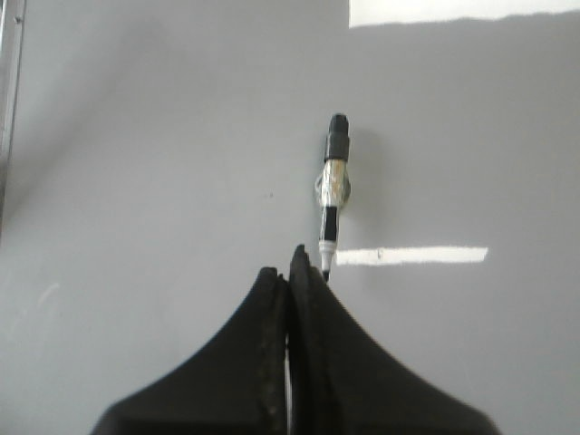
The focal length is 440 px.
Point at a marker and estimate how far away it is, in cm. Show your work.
Position in the image: (333, 185)
Opposite edges: (331, 118), (334, 255)
Span in the image = sqrt((334 - 331)**2 + (255 - 118)**2) = 137 px
True span ~ 11.7 cm
Distance = focal length * true span / span in the image = 440 * 11.7 / 137 = 37.6 cm
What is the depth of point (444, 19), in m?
0.41
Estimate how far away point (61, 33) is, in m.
0.41
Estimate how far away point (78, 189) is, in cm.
38.3
